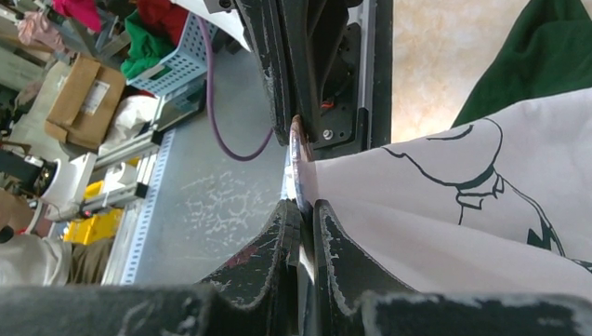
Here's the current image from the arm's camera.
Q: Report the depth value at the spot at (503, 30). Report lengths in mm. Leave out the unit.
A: 426
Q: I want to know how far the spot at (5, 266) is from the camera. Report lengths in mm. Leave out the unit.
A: 1060
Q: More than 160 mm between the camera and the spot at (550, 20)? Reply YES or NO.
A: YES
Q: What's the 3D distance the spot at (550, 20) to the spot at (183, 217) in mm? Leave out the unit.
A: 601
